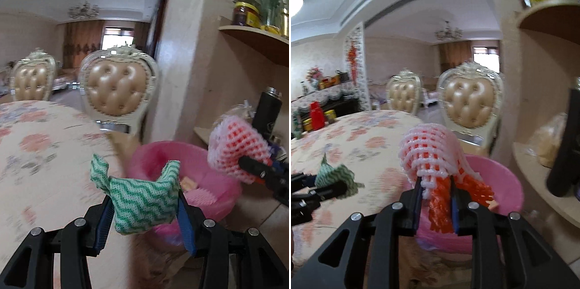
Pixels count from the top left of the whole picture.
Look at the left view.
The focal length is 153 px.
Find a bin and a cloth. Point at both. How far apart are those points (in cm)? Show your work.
Bin: at (196, 154), depth: about 41.5 cm
Cloth: at (144, 203), depth: about 9.0 cm
Difference in the image plane: about 14.8 cm
Depth difference = 41.5 - 9.0 = 32.5 cm
Straight-line distance = sqrt(difference in the image plane^2 + depth difference^2) = sqrt(14.8^2 + 32.5^2) = 35.7 cm
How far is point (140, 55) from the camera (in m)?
0.859
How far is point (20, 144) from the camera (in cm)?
31.5
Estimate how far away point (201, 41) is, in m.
0.353
